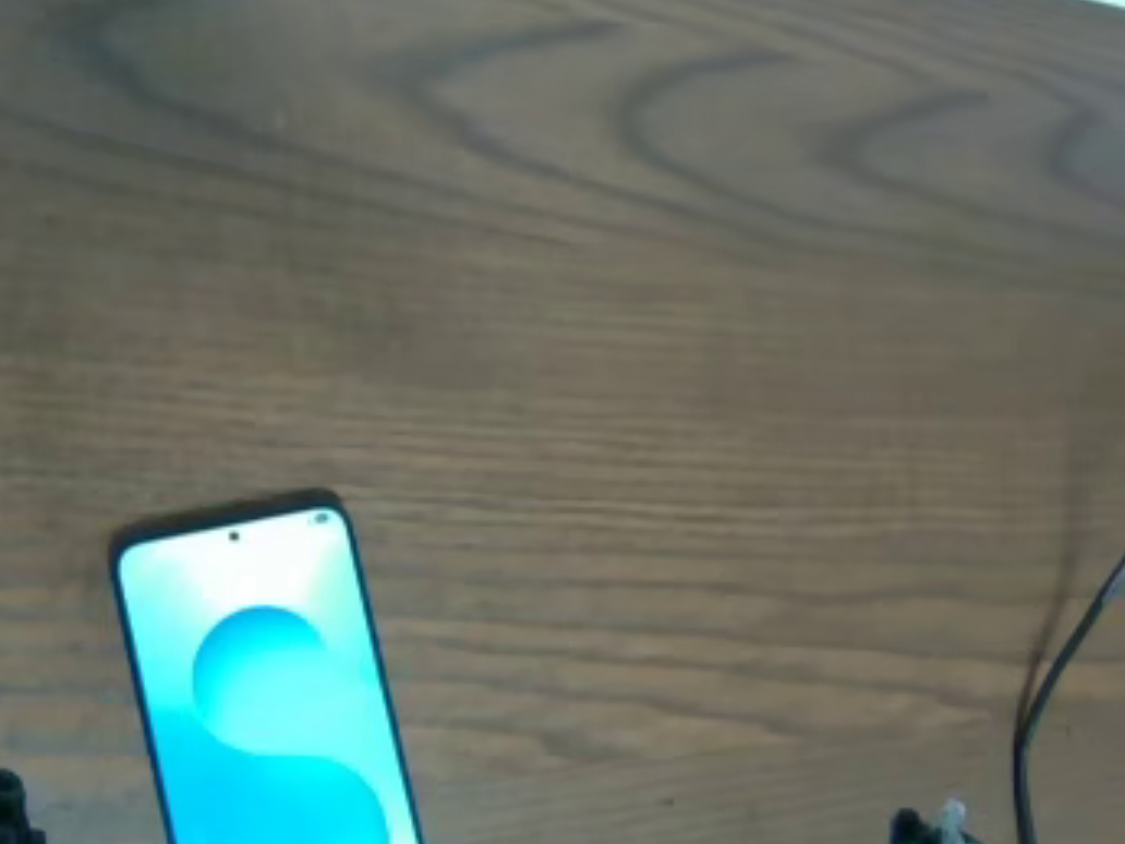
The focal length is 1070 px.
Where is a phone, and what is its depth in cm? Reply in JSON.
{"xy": [243, 603], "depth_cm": 32.6}
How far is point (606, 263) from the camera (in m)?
0.406
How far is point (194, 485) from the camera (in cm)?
33.6
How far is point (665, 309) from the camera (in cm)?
41.3
